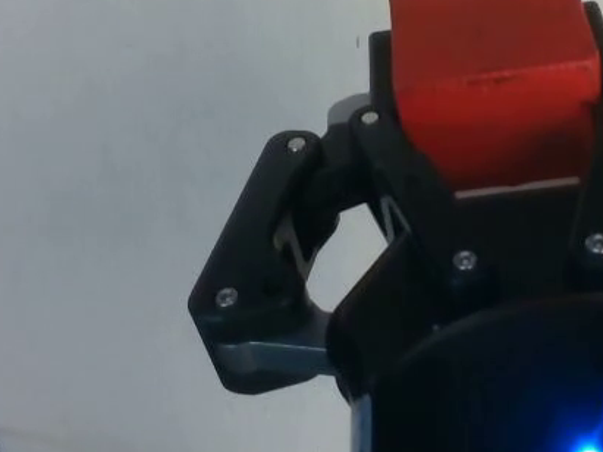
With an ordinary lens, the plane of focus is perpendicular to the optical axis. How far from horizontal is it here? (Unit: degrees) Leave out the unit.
40
